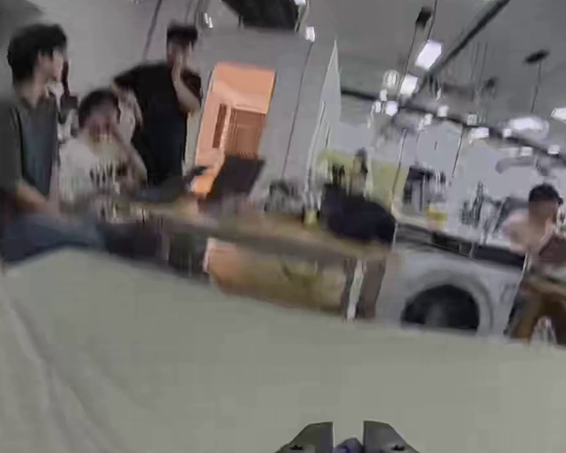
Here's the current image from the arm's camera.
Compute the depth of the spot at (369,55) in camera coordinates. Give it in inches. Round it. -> 285 in.
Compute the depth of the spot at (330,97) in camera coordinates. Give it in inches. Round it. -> 267 in.
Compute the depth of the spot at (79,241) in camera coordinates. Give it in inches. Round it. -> 47 in.
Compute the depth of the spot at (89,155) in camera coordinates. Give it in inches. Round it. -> 71 in.
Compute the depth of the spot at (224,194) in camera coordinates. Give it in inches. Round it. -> 60 in.
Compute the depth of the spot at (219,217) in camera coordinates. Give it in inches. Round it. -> 50 in.
